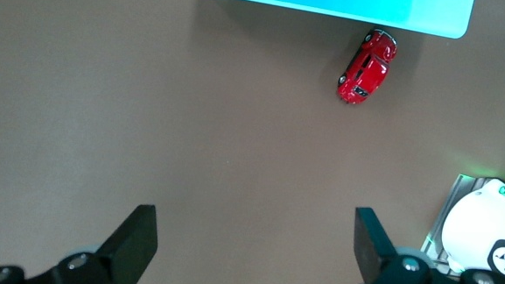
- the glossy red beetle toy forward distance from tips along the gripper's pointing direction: 288 millimeters
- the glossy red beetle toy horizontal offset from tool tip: Right: 124 millimeters
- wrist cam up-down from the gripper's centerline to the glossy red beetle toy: Up: 51 millimeters
